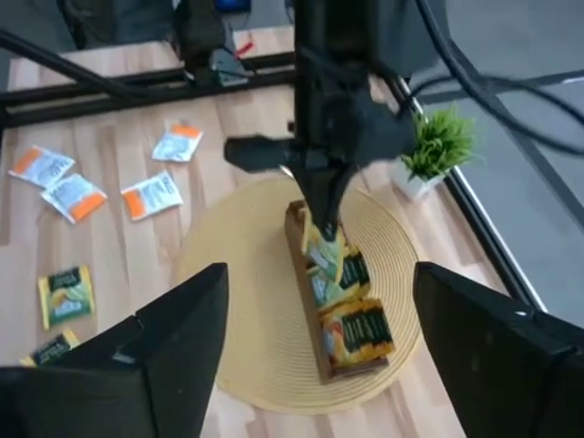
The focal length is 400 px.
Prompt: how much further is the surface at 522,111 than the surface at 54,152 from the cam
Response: Approximately 1.362 meters

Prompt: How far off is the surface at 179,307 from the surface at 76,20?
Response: Approximately 1.938 meters

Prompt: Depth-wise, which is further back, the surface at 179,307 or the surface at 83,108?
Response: The surface at 83,108

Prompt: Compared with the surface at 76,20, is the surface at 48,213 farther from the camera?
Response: No

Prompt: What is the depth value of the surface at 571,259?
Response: Approximately 1.613 meters

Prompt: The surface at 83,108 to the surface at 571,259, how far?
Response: Approximately 1.810 meters

